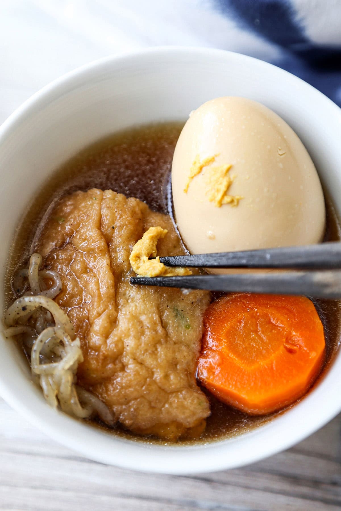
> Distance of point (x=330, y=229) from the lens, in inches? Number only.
7.9
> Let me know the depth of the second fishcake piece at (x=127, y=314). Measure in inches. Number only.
7.1
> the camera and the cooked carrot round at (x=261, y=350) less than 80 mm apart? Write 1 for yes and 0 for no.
0
